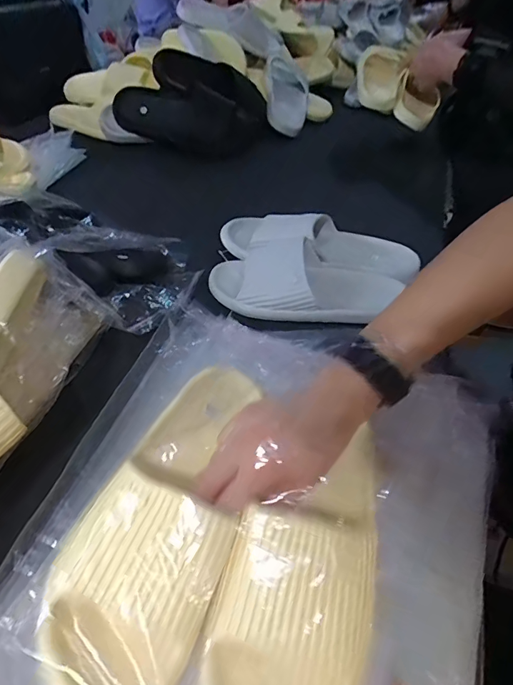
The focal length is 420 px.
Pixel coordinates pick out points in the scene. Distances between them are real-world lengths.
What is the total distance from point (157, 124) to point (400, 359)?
0.847 m

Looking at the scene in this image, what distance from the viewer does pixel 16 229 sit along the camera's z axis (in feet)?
1.617

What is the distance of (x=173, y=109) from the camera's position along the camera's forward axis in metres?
0.886

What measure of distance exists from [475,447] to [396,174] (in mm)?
845

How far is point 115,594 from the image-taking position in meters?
0.251

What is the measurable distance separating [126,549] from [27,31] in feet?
5.768

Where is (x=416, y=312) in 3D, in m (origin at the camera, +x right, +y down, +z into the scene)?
(0.117, -0.022, 0.310)

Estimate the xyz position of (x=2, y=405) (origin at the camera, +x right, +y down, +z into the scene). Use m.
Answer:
(-0.182, 0.045, 0.304)

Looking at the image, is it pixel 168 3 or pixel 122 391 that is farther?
pixel 168 3

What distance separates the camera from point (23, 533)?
0.978 ft

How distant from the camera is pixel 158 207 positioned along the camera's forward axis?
972 mm

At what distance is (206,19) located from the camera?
1.193 meters

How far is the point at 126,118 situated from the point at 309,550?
944mm

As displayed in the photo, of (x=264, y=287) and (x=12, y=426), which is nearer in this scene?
(x=12, y=426)

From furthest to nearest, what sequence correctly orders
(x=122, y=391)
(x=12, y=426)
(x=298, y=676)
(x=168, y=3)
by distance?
1. (x=168, y=3)
2. (x=122, y=391)
3. (x=12, y=426)
4. (x=298, y=676)

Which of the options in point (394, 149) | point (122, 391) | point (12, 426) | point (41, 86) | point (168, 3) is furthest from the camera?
point (168, 3)

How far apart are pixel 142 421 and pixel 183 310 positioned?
0.129 m

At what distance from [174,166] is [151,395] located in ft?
2.209

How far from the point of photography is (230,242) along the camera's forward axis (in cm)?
62.3

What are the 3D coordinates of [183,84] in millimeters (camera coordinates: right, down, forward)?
(-149, -528, 870)

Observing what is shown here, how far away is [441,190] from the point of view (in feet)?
3.642

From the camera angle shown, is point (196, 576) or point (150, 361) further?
point (150, 361)

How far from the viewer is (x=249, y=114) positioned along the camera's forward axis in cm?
98.3
